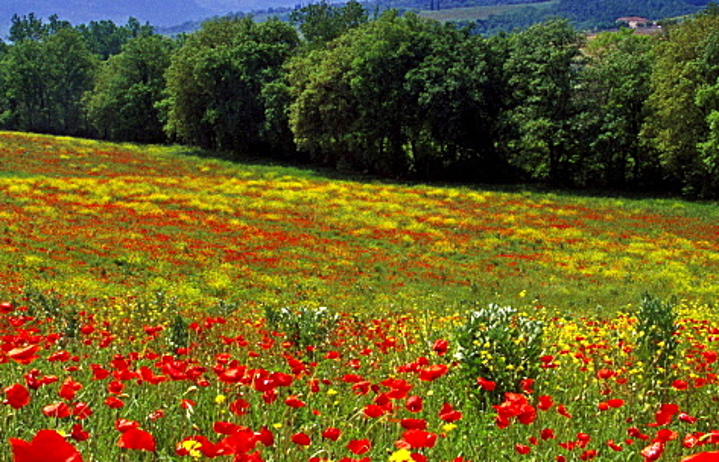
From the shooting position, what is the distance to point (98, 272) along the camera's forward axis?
18492 mm

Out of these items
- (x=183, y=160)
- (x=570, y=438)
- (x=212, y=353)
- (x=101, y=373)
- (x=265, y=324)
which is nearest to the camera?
(x=101, y=373)

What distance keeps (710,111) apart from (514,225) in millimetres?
16512

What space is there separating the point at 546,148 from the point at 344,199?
1789 centimetres

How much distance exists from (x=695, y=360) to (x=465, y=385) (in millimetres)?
2317

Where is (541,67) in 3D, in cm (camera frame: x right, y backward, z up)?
(1159, -4796, 1040)

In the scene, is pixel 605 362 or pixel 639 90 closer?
pixel 605 362

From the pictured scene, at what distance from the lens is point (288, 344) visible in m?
7.99

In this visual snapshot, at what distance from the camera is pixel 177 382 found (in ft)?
18.9

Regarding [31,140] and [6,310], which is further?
[31,140]

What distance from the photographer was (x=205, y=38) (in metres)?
64.4

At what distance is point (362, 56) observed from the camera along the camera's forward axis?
52058 mm

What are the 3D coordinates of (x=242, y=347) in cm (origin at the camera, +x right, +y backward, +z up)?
(-120, -782, -119)

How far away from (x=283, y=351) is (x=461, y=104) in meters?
44.8

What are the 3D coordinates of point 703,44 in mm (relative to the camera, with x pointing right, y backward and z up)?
(19494, -42802, 10584)

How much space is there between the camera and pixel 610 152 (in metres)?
48.4

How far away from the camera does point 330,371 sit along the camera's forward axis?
6823 millimetres

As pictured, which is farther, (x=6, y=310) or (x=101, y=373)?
(x=6, y=310)

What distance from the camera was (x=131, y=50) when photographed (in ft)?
236

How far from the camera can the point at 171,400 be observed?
17.2 ft

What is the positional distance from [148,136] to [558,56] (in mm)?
41124

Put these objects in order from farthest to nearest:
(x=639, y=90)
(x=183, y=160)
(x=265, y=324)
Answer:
1. (x=183, y=160)
2. (x=639, y=90)
3. (x=265, y=324)

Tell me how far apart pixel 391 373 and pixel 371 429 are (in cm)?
176
